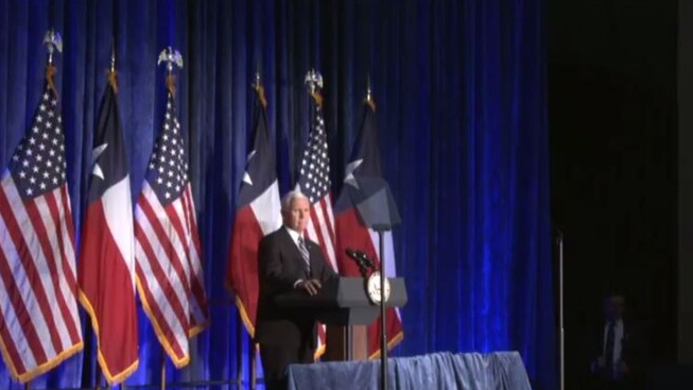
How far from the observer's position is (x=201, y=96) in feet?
36.9

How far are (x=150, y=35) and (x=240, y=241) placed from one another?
5.31 feet

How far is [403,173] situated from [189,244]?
2.79 m

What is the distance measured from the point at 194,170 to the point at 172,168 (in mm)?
808

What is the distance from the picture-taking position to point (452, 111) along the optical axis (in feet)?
43.1

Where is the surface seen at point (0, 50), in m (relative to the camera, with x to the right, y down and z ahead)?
(-2.26, -0.94, 10.01)

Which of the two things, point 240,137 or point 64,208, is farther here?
point 240,137

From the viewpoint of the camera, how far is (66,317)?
9592 mm

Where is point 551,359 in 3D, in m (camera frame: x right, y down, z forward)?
(1.82, 1.46, 13.51)

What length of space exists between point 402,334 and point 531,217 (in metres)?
2.19

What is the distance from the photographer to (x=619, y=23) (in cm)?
1378

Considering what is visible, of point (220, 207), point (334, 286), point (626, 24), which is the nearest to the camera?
point (334, 286)

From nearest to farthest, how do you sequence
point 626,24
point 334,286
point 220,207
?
point 334,286
point 220,207
point 626,24

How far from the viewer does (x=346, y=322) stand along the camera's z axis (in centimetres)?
930

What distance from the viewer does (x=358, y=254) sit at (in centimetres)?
842

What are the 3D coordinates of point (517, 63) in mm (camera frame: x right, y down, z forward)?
(1520, -1171, 13617)

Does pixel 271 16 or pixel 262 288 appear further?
pixel 271 16

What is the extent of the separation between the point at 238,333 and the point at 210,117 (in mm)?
1605

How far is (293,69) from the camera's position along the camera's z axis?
1195 cm

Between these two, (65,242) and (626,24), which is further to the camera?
(626,24)

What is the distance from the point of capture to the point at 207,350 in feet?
36.6

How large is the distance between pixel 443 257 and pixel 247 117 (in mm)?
2349

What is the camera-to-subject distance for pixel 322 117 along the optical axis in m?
11.8
